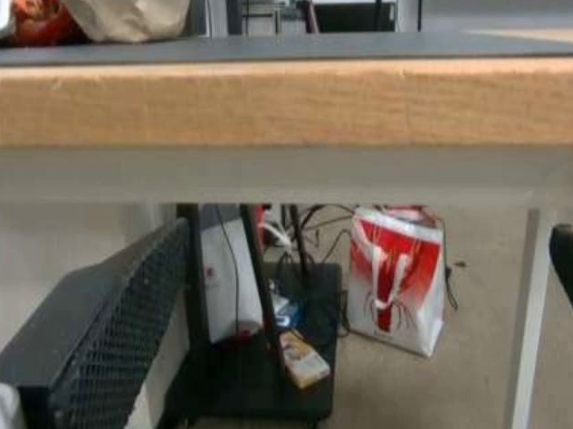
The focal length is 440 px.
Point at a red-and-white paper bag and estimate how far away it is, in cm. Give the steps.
Pixel: (396, 290)
Endpoints: (347, 280), (446, 283)
Span in the image = √((446 − 347)² + (283 − 280)²) = 99 px
True span ≈ 31.7 cm
Depth = focal length × true span / span in the image = 440 × 31.7 / 99 = 140.9 cm
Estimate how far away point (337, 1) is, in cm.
272.9
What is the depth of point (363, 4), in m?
2.696
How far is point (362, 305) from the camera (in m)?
1.421
